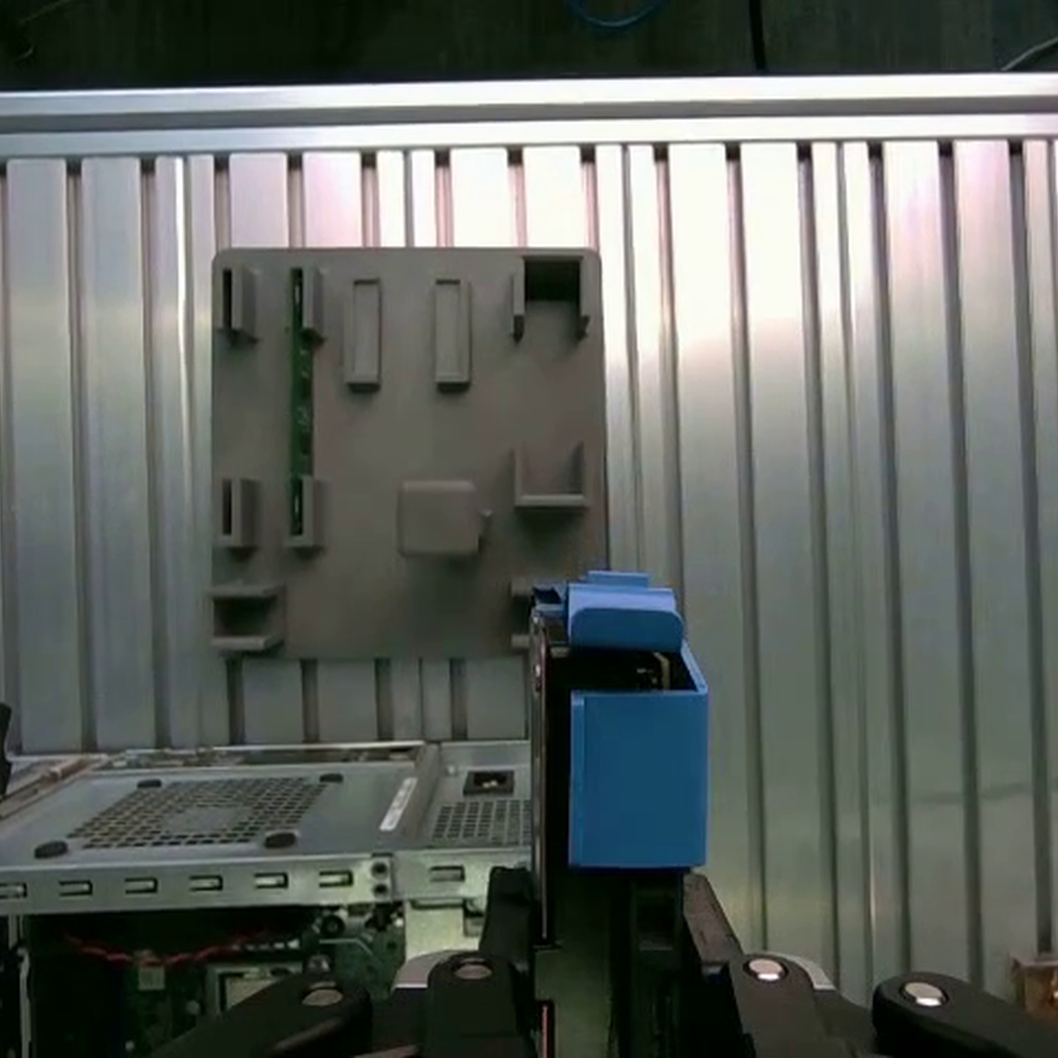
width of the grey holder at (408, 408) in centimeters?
20.3 centimetres
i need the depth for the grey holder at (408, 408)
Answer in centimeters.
45.4 centimetres
